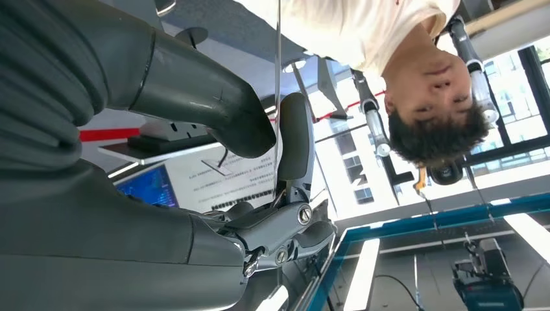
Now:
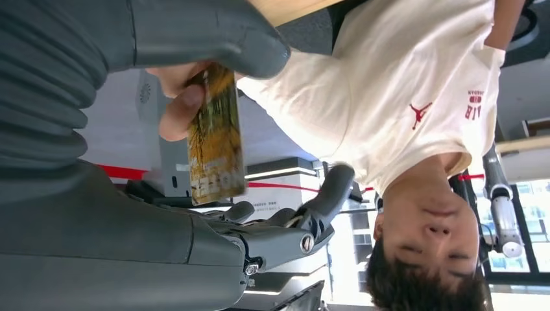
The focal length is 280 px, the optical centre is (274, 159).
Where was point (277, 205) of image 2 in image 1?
hidden
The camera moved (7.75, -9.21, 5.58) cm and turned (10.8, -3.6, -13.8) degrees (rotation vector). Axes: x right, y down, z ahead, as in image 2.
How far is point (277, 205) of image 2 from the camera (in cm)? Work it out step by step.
In image 1: hidden, so can't triangulate
Estimated depth ≈ 534.1 cm
